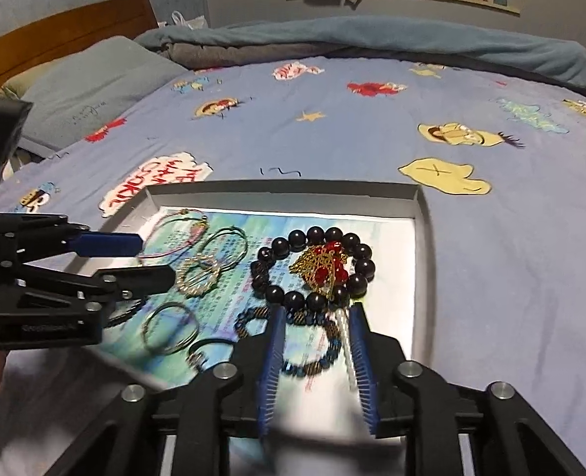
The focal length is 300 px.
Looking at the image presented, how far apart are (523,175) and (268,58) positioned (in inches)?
36.78

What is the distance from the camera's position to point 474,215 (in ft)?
0.775

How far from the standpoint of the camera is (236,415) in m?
0.064

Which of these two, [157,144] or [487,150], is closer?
[487,150]

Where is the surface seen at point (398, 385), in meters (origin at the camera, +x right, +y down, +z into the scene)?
(0.028, 0.039, 0.070)

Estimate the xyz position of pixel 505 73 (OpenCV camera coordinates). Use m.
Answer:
(0.669, -0.535, 0.688)

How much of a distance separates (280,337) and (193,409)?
0.046m

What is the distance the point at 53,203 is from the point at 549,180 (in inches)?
28.63

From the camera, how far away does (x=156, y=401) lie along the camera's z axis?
2.65 inches

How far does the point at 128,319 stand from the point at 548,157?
52.5cm

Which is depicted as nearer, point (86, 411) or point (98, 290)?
point (98, 290)

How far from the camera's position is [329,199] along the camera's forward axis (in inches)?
10.19

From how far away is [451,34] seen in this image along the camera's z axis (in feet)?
2.405

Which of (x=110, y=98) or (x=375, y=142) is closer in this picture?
(x=375, y=142)

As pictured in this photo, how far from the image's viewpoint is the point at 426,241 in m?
0.192

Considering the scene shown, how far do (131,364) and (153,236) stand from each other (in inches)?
5.78

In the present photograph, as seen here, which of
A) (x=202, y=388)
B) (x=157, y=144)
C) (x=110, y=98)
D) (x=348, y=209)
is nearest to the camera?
(x=202, y=388)

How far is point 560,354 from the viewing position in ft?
0.407

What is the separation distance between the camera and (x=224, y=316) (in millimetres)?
206

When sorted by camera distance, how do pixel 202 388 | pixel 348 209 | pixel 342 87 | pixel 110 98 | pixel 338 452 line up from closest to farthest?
pixel 202 388
pixel 338 452
pixel 348 209
pixel 342 87
pixel 110 98

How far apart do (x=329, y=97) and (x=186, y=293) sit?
48.9 centimetres

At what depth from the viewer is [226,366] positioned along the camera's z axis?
79mm

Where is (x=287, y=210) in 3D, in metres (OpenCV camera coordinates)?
(-0.005, -0.026, 0.278)
